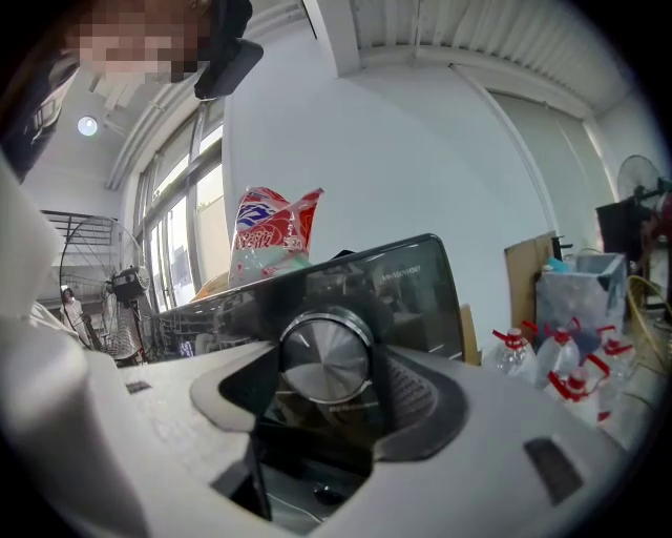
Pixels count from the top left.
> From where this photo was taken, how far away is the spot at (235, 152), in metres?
1.036 m
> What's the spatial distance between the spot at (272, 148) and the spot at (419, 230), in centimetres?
112.7 cm
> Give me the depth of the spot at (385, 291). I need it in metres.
0.112 m
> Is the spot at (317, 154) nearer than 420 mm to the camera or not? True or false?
False
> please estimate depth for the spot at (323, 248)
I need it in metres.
0.891 m
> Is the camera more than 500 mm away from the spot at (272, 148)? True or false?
True
